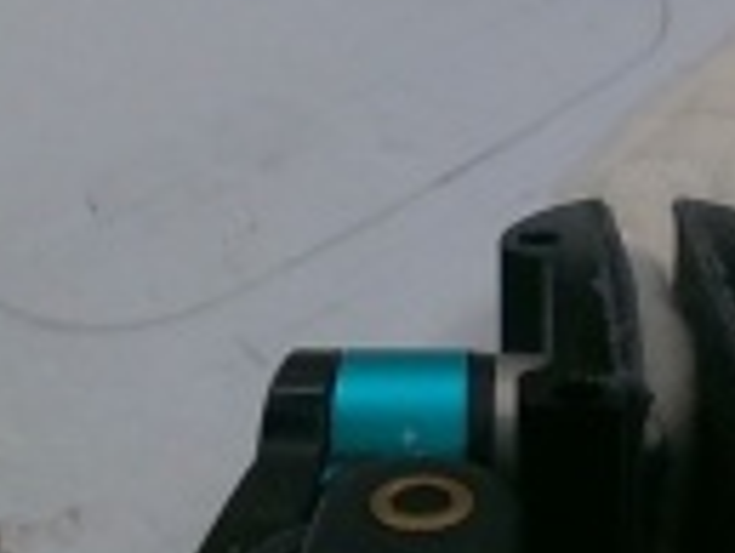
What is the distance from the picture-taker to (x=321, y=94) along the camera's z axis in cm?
22.0

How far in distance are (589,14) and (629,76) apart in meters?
0.020

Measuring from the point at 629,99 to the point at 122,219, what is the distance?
0.091 m

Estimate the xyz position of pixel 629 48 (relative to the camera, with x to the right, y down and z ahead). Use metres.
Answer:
(0.050, -0.043, 0.231)

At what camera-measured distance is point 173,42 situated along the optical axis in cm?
22.8

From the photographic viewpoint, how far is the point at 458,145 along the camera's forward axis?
21.2cm

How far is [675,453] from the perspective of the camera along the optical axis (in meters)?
0.089

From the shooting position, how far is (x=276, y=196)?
0.202 metres

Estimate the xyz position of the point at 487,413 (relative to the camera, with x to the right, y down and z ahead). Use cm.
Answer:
(0.8, 0.9, 8.3)

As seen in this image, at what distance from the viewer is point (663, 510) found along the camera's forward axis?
0.292 feet

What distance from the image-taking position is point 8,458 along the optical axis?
16.9 cm

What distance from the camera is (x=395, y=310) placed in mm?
187

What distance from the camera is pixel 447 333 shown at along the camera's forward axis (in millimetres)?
184

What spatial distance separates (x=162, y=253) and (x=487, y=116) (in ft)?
0.204

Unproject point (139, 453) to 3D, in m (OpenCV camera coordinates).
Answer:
(-0.030, 0.023, 0.170)

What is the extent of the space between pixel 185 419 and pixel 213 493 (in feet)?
0.041
